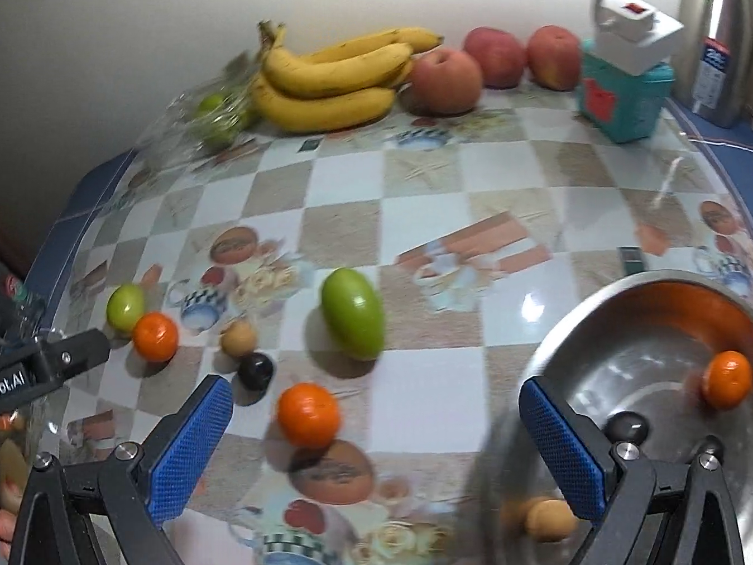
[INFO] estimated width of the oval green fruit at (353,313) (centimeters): 3.4
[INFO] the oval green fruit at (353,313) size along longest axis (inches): 2.3
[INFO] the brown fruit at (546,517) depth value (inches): 4.7
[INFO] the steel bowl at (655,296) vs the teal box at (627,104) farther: teal box
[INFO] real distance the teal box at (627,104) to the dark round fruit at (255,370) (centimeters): 36.7
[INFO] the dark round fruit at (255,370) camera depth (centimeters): 19.8
